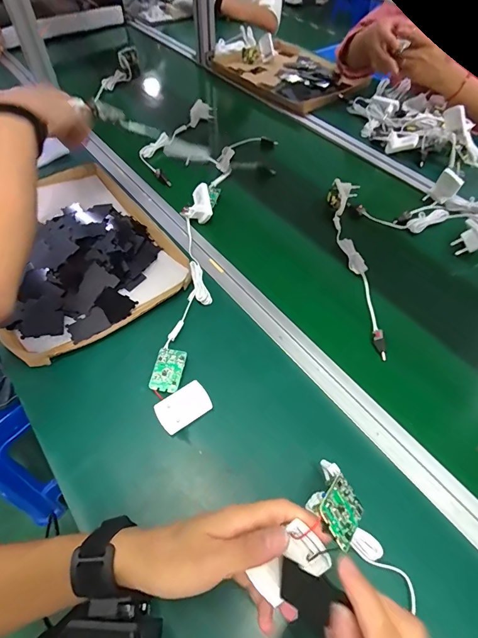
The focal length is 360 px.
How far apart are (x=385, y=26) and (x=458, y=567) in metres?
0.978

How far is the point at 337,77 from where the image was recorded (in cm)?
102.6

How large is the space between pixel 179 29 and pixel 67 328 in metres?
1.396

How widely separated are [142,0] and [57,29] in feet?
1.294

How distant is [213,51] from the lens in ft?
3.375

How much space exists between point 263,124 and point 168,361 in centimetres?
117.3

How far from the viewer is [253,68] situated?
1.017 m

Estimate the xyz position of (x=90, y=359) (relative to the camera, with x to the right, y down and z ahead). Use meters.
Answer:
(-0.192, 0.052, 0.472)

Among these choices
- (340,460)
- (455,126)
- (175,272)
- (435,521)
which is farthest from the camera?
(455,126)

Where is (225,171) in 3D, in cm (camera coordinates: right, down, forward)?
(-2.7, -29.5, 73.0)

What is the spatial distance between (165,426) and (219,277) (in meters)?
0.245

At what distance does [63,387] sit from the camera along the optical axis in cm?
45.6

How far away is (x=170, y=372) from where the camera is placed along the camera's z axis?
446 millimetres

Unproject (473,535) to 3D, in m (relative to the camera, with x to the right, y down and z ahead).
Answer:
(0.240, 0.222, 0.374)

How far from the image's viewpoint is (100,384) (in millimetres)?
455

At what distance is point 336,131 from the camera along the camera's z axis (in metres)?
0.848

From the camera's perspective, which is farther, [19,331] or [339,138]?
[339,138]

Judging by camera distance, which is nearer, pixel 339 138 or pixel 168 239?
pixel 168 239

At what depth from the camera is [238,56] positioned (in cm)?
105.9

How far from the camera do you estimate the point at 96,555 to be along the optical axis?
0.848ft

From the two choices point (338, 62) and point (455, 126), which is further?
point (338, 62)

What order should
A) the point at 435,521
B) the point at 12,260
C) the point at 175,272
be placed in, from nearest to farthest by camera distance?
1. the point at 12,260
2. the point at 435,521
3. the point at 175,272

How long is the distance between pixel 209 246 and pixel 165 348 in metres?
0.216
